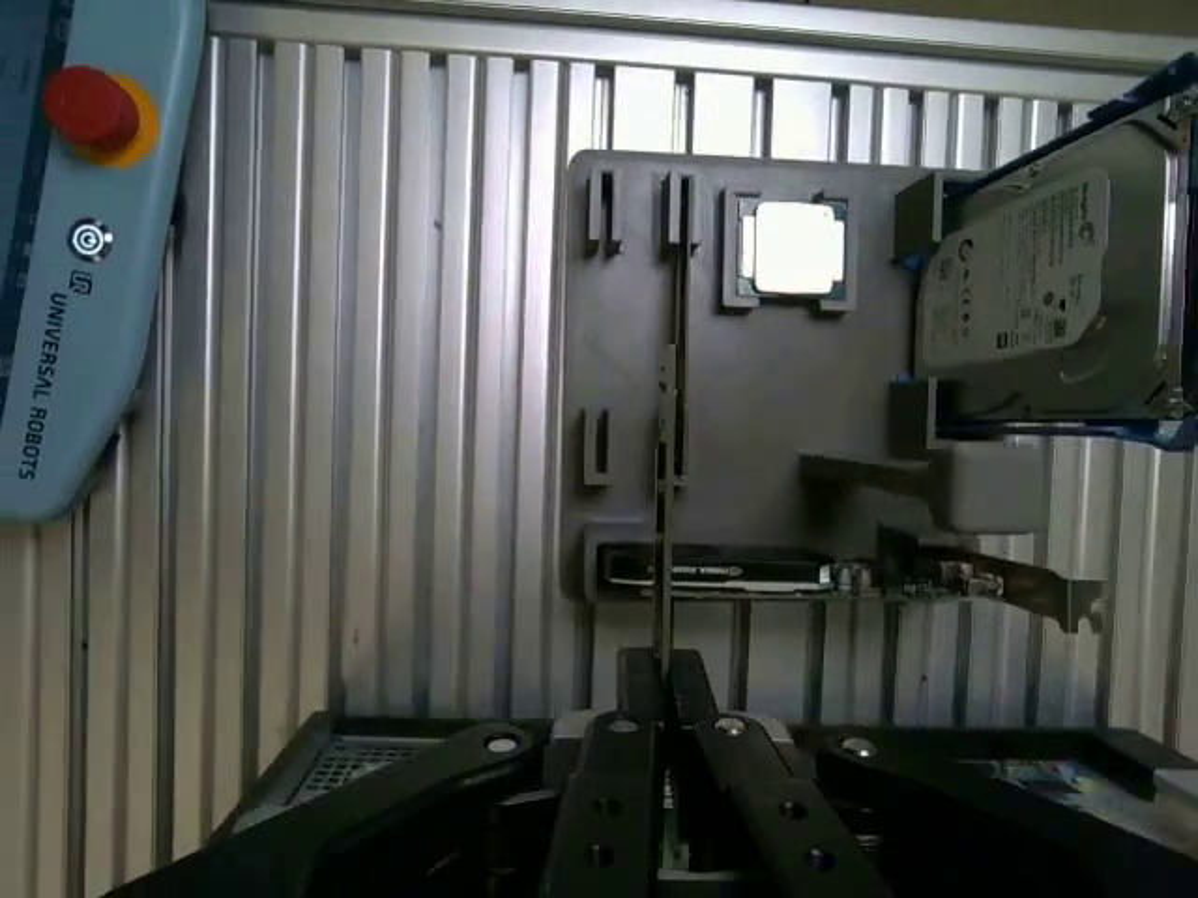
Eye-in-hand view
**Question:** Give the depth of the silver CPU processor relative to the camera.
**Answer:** Roughly 0.264 m.

